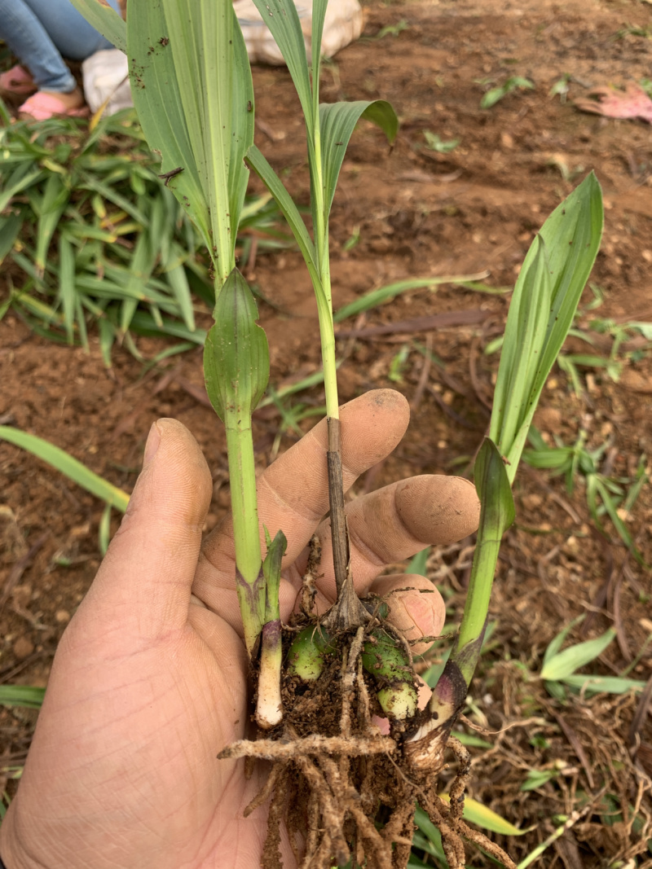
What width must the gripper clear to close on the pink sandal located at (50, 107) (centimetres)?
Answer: 8 cm.
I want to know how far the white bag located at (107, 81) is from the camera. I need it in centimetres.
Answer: 232 cm.
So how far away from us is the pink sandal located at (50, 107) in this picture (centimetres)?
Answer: 225 cm.
